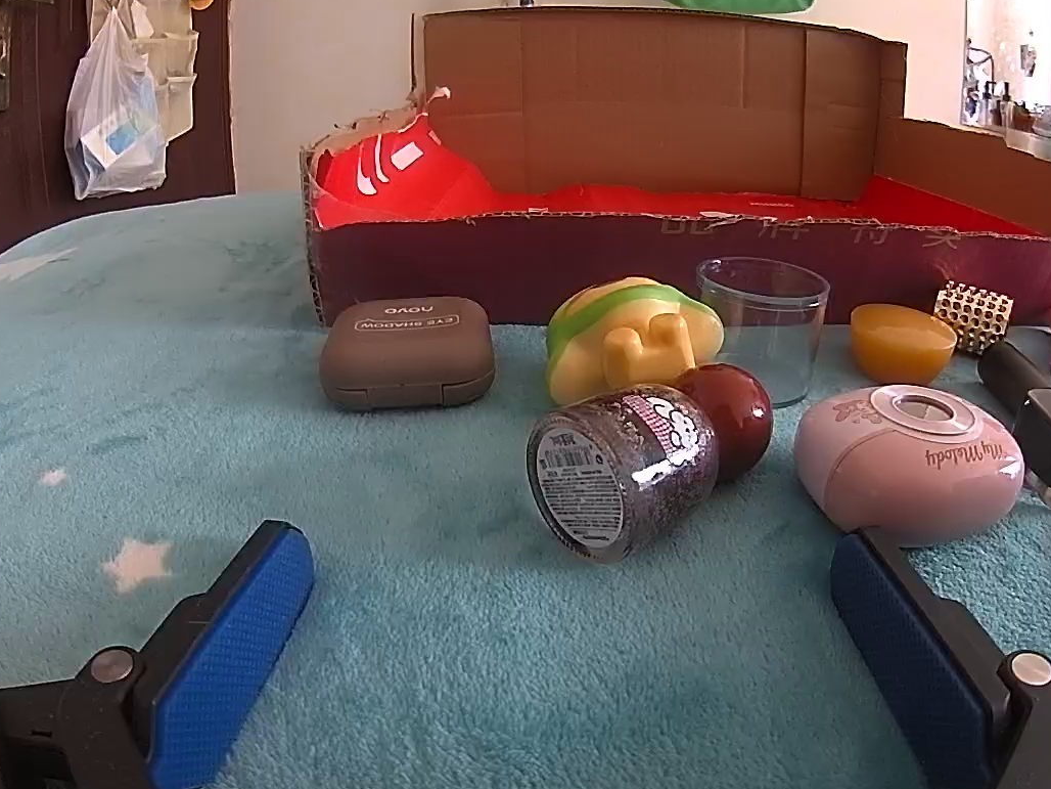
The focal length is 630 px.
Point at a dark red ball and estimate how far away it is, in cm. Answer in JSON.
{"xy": [729, 394], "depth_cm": 13.1}
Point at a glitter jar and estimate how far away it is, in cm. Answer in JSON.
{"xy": [622, 464], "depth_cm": 10.4}
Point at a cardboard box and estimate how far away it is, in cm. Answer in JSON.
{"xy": [650, 98], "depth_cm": 42.5}
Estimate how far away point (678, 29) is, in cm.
40.5
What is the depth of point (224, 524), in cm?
11.5
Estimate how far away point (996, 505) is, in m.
0.10
